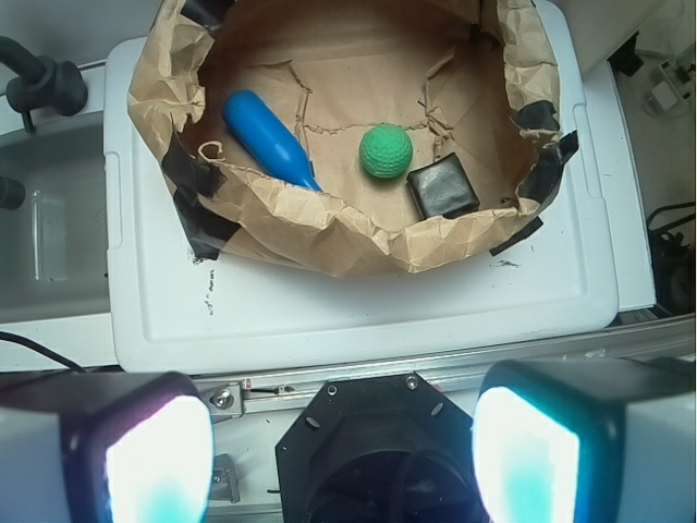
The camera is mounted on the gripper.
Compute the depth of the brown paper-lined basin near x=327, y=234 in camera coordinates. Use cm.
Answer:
From the viewpoint of this photo, the brown paper-lined basin near x=327, y=234 is 18.8 cm away.
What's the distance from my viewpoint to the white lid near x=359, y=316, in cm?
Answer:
Measured from the camera, the white lid near x=359, y=316 is 28.8 cm away.
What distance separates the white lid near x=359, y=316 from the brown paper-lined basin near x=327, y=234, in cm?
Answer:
The white lid near x=359, y=316 and the brown paper-lined basin near x=327, y=234 sit about 11.7 cm from each other.
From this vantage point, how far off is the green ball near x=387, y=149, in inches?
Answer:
Along the camera's viewing axis, the green ball near x=387, y=149 is 10.3 in out.
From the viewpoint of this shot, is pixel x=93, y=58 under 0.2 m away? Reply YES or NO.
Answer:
NO
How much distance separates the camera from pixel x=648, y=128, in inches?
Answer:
From the viewpoint of this photo, pixel x=648, y=128 is 11.5 in away.
